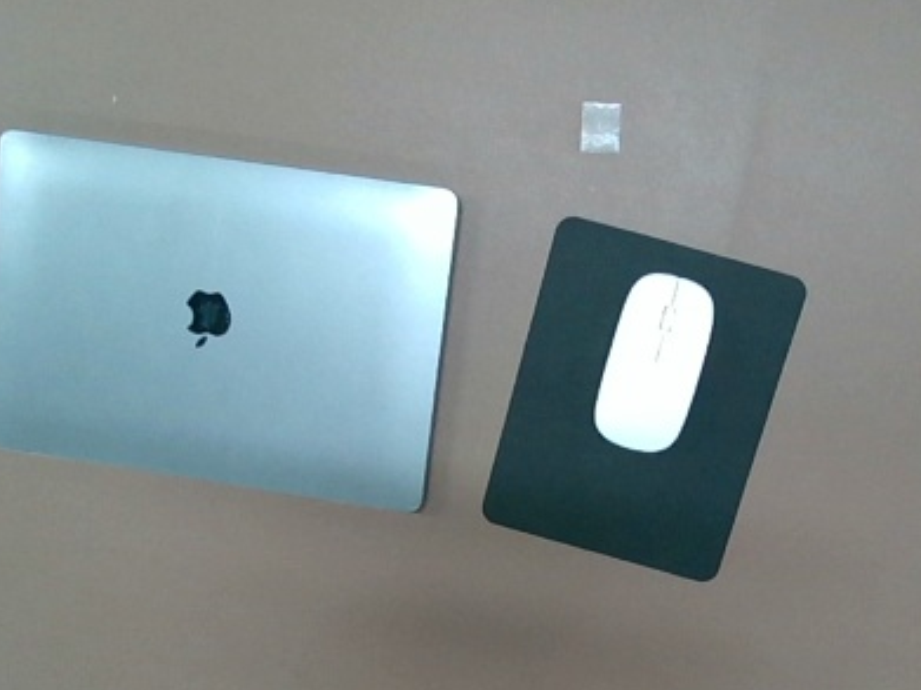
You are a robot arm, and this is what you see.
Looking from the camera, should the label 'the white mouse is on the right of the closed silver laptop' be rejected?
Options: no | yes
no
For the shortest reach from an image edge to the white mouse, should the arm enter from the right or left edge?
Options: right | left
right
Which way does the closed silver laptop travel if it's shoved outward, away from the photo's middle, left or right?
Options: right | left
left
